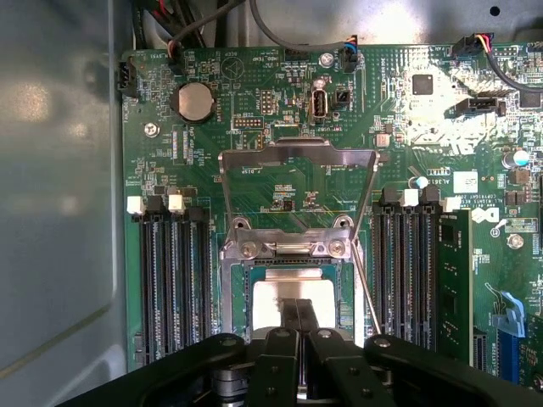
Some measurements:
[request] Tell me the width of the white sticker at (464, 180) in the real world. Report lengths in cm.
[reply] 1.3
[request] Tell me how far into the scene the green motherboard sits, measured from the camera. Report lengths in cm.
[reply] 15.9
